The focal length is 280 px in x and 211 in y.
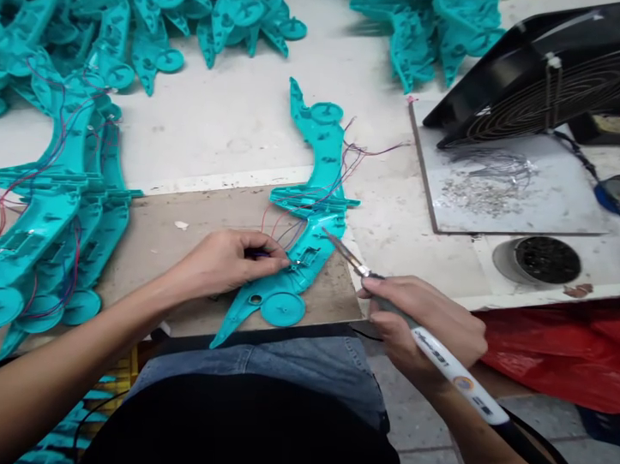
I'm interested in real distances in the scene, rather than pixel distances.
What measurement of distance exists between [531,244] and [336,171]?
0.226 meters

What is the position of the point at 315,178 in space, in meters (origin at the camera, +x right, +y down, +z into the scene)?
(0.004, -0.084, 0.328)

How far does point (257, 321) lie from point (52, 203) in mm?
257

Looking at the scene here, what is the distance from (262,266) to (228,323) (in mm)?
86

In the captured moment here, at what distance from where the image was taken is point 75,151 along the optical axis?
0.245 m

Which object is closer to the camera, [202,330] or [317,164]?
[202,330]

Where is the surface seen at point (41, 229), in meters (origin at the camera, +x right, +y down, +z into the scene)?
(-0.251, -0.003, 0.219)

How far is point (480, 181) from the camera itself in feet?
1.184

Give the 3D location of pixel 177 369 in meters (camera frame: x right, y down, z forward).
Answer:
(-0.176, 0.242, 0.351)

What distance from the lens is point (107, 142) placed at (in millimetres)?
302

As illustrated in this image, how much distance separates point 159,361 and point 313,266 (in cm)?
29.8

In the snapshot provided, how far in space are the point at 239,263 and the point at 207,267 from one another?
2.8 cm

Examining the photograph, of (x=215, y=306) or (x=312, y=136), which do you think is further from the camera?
(x=312, y=136)

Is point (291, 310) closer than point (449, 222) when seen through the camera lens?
Yes

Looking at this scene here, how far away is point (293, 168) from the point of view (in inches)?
13.58

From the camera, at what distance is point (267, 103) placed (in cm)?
37.2

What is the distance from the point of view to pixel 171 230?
0.297 metres

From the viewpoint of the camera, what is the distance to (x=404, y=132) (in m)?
0.382

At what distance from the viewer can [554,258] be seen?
1.109 feet

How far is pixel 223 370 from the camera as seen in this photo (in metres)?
0.366

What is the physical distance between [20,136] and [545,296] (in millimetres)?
686
